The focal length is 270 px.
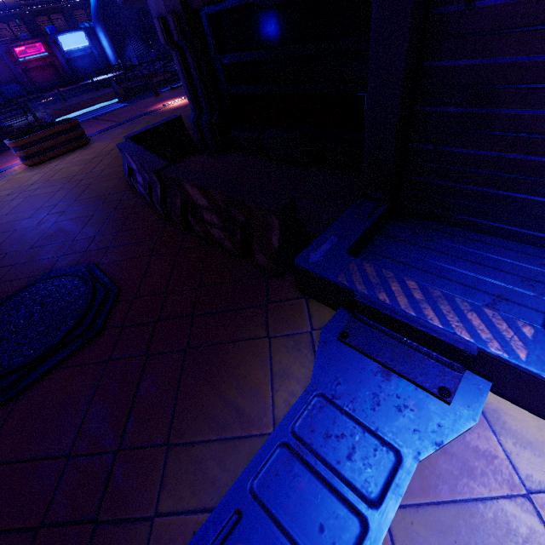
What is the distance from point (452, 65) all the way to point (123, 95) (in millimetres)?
21635

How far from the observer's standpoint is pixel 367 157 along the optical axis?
3170mm

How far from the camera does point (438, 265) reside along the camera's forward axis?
283cm

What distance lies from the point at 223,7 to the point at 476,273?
19.7ft

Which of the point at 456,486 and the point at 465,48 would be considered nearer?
the point at 456,486

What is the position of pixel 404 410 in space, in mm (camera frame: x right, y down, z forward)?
(979, 1030, 2027)

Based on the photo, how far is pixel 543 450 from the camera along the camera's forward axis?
71.3 inches

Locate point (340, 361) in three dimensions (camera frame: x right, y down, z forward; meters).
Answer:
(0.59, 0.78, 2.38)

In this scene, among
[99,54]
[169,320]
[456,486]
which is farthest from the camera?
[99,54]

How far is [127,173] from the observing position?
19.7 feet

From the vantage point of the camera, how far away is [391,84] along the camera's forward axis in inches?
101

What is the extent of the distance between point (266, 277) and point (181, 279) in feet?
3.86

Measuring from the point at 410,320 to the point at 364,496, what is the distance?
1.25 m

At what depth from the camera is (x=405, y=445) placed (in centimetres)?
189

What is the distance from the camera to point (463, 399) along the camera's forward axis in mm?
1990

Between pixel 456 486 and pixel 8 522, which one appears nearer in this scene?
pixel 456 486

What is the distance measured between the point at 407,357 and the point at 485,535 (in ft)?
3.49

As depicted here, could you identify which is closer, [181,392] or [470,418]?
[470,418]

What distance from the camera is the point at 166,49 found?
36.9 metres

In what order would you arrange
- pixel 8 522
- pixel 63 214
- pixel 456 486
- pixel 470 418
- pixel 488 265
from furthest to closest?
pixel 63 214, pixel 488 265, pixel 8 522, pixel 470 418, pixel 456 486

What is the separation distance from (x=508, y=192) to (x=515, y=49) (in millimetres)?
1172

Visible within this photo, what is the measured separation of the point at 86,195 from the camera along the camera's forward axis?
21.3 ft

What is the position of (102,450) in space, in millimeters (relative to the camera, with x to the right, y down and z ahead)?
(-1434, 1506, 2301)
